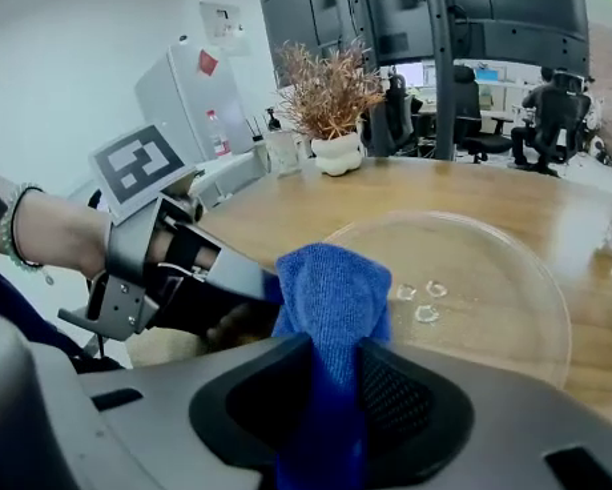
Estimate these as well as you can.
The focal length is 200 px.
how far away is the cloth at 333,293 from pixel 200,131 Roughly 149.3 centimetres.
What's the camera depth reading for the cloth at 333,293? Roughly 10.9 centimetres.
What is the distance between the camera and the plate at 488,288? Roughly 13.3 centimetres.
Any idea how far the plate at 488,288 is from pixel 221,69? Roughly 181.9 centimetres.
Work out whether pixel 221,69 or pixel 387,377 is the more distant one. Pixel 221,69.
